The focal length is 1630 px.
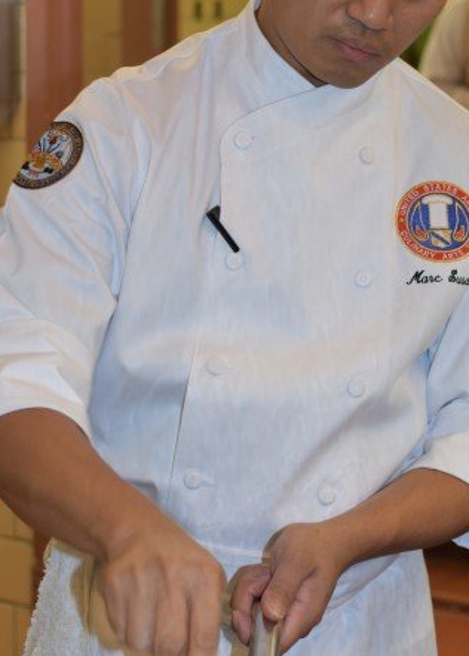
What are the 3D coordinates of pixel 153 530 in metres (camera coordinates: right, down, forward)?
(-0.07, 0.18, 1.50)

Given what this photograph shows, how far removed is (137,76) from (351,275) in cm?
35

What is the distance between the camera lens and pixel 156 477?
1883 mm

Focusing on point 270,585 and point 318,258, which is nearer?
point 270,585

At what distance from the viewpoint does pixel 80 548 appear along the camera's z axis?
5.29ft

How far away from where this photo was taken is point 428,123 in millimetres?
2010

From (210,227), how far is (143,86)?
21 cm

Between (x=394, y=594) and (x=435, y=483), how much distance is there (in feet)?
0.73

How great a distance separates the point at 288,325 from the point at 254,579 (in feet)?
1.28

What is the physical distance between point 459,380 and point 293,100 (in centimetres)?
39

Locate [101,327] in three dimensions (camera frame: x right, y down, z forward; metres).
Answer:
(-0.15, 0.00, 1.82)

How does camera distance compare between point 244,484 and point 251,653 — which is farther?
point 244,484

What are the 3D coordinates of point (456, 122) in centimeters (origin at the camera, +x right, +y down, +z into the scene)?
(28, -26, 203)

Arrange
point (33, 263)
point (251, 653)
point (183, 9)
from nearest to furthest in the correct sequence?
point (251, 653) < point (33, 263) < point (183, 9)

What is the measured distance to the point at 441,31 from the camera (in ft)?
15.4

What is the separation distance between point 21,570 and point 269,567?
257cm

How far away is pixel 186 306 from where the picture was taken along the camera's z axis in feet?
6.11

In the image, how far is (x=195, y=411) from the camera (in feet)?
6.01

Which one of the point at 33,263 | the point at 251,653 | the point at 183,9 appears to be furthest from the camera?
the point at 183,9

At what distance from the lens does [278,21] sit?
6.17ft

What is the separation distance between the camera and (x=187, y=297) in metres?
1.86

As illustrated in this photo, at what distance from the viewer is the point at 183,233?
1874 mm
